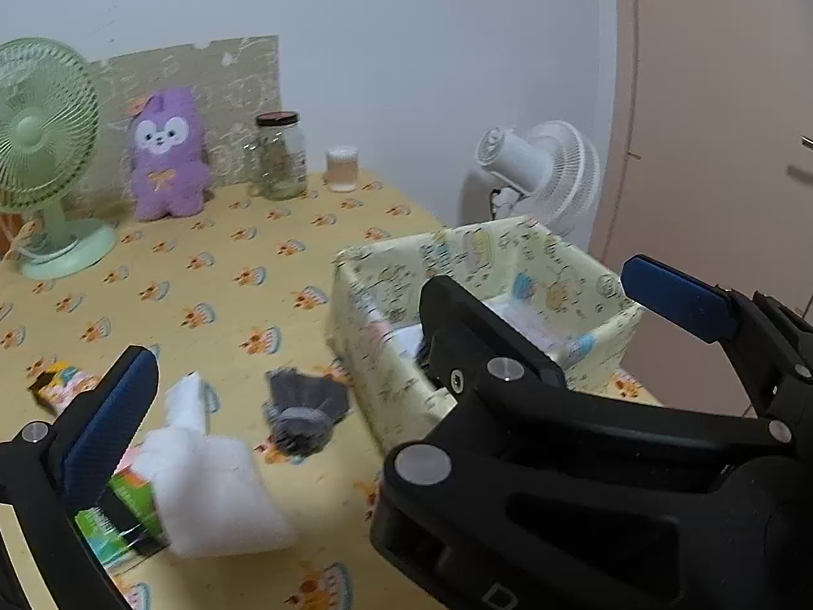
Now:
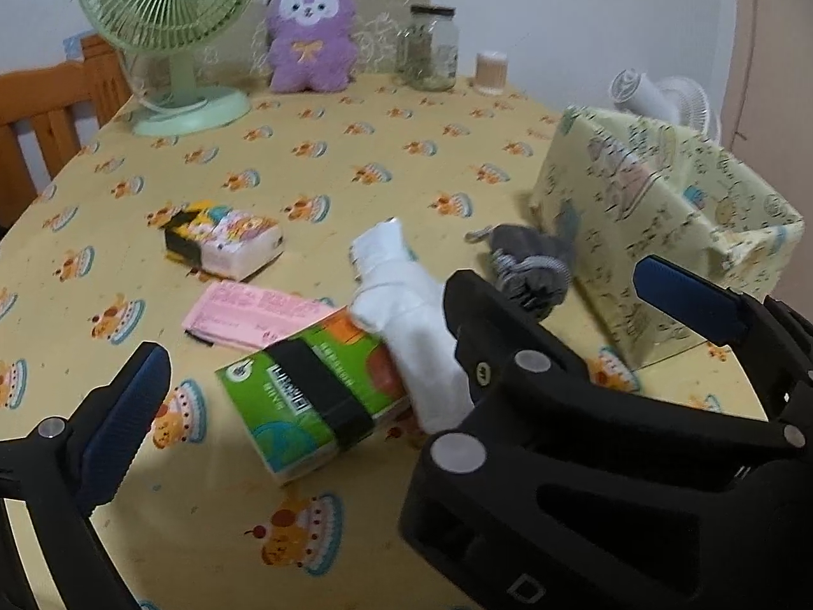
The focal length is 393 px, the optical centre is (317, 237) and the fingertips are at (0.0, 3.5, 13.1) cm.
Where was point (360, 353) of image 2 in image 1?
[145, 495]
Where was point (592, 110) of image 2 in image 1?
[368, 248]
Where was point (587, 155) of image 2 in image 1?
[347, 306]
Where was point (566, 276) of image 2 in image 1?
[323, 422]
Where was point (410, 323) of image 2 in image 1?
[163, 479]
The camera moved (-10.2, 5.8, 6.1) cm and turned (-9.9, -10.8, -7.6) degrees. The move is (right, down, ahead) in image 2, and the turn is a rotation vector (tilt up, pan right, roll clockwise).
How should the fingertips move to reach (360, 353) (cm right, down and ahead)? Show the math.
Match in image 1: (145, 495)
Lens distortion: too large to triangulate
Depth by eye ≈ 16.3 cm
Right of the camera = (x - centre x) · depth / focal length = (360 - 317) · 16.3 / 393 = 1.8 cm
Down from the camera = (y - centre y) · depth / focal length = (353 - 237) · 16.3 / 393 = 4.8 cm
From the fingertips = (right, down, depth) - fingertips = (1.8, 4.8, 16.3) - (0.0, 3.5, 13.1) = (1.8, 1.3, 3.2) cm
Between the fingers? no
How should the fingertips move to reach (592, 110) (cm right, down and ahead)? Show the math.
Match in image 1: (368, 248)
Lens distortion: too large to triangulate
Depth by eye ≈ 22.0 cm
Right of the camera ≈ 19.7 cm
Down from the camera ≈ -9.1 cm
From the fingertips = (right, down, depth) - fingertips = (19.7, -9.1, 22.0) - (0.0, 3.5, 13.1) = (19.7, -12.6, 8.9) cm
Between the fingers? no
